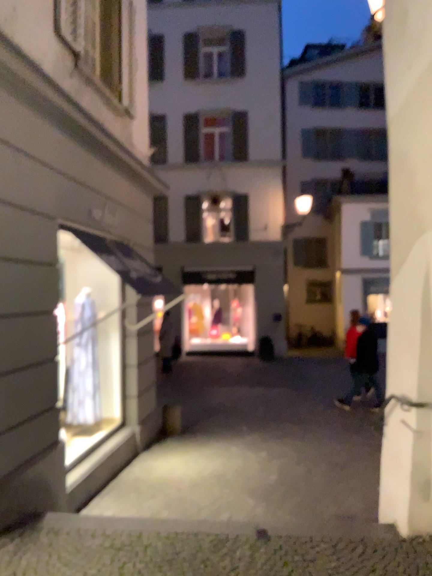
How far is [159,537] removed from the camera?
3279mm

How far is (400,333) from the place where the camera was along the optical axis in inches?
131

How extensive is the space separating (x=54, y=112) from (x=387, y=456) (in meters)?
3.72

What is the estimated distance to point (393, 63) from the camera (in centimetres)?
362

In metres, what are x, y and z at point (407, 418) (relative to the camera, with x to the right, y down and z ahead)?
(1.25, 0.89, 3.16)

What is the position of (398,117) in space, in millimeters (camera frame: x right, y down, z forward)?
(1319, -1186, 3494)

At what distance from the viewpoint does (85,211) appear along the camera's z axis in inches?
192

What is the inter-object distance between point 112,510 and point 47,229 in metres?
2.76

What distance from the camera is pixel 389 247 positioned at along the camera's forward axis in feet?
12.1

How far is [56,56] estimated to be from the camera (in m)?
4.50

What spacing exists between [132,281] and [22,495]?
6.74 feet

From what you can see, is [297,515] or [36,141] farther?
[297,515]

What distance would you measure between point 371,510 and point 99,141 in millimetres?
4262

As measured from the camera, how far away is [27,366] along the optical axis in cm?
371

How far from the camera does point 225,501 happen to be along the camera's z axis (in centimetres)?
479

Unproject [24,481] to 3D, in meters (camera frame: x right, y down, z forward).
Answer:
(-1.45, 1.52, 3.69)

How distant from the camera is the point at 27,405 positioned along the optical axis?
3.71 meters

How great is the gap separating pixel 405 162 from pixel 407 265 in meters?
0.73

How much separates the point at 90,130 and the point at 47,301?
1801 millimetres
